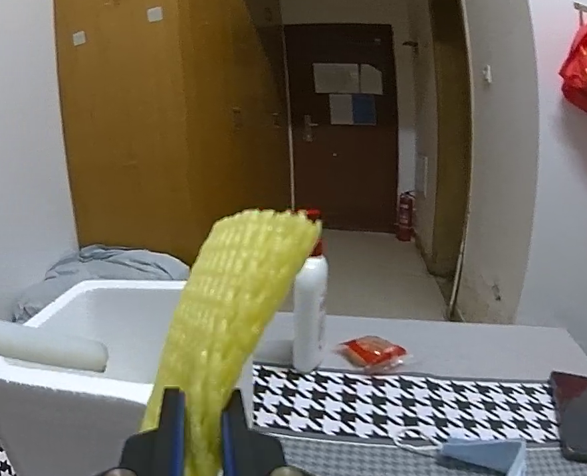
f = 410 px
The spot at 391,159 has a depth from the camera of 382.4 cm.
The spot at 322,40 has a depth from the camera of 361.0 cm.
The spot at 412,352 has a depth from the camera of 54.4 cm.
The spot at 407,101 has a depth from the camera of 365.1 cm.
